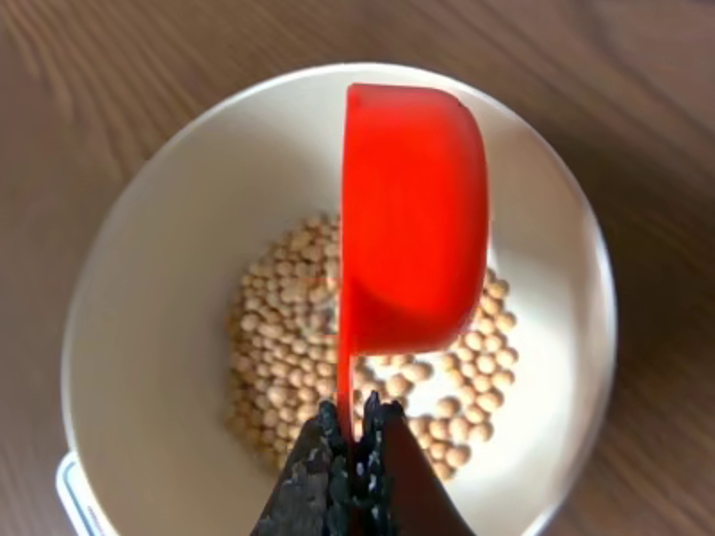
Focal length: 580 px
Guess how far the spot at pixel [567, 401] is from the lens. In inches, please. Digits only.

6.1

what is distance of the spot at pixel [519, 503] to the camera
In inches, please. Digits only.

5.9

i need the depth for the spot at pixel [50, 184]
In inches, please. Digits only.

14.3

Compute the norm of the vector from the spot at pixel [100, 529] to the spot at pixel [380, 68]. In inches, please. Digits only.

9.1

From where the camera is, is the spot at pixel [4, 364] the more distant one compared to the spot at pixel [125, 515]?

yep

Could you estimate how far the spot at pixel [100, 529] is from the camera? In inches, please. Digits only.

10.2

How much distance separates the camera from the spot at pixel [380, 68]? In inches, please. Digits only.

7.5

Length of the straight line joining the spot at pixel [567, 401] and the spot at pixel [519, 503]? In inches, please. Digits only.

1.1

